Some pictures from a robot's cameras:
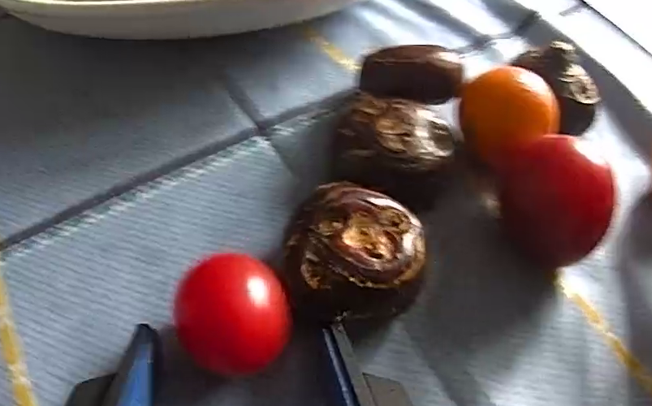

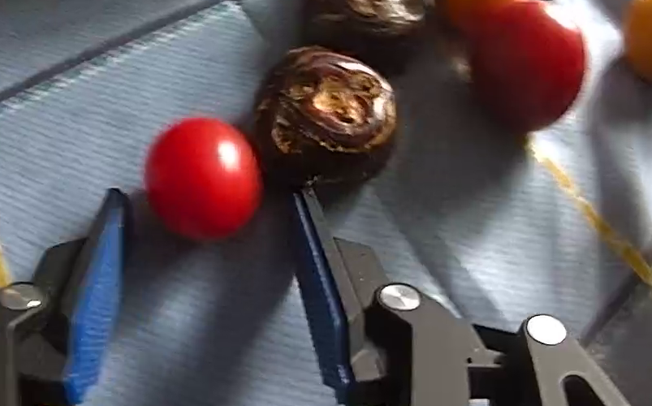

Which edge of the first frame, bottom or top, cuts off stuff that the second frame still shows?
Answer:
bottom
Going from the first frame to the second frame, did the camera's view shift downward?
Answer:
yes
